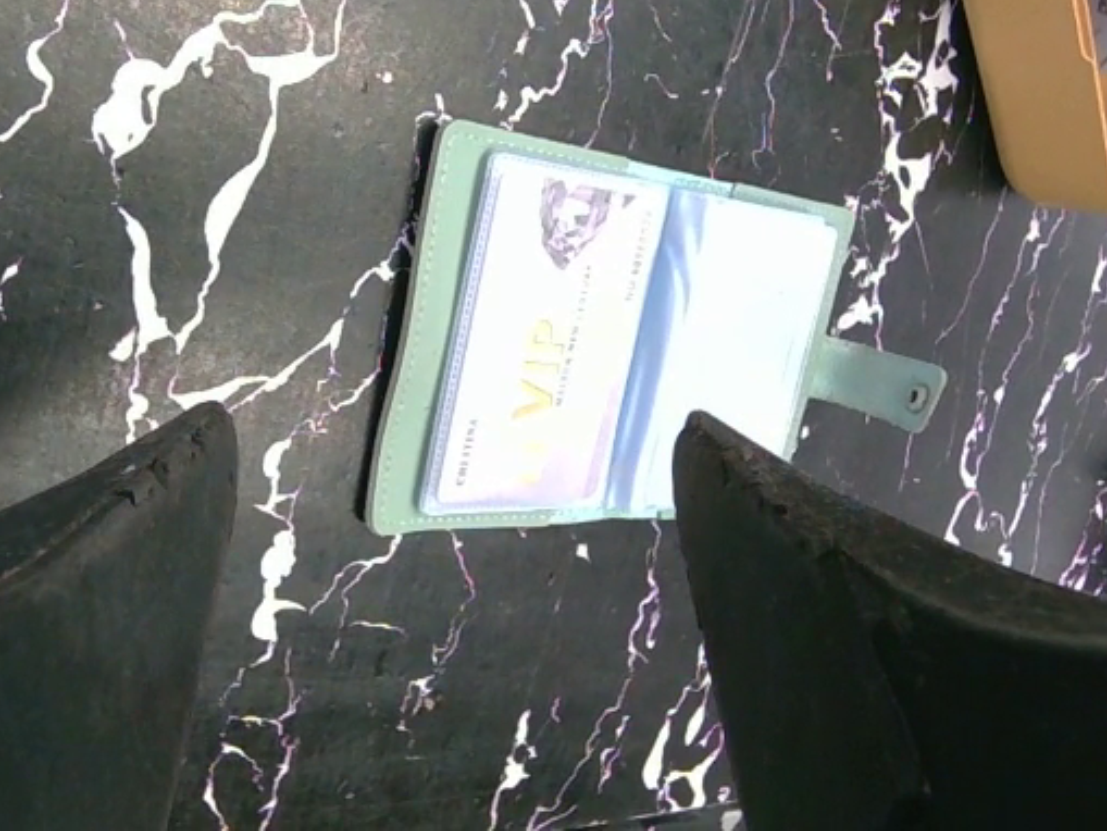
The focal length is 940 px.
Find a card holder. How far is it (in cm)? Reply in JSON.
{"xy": [525, 455], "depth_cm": 25.1}
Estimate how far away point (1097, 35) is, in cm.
36.0
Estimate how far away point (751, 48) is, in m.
0.272
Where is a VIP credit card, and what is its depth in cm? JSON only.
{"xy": [568, 222], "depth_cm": 24.1}
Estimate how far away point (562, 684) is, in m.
0.291
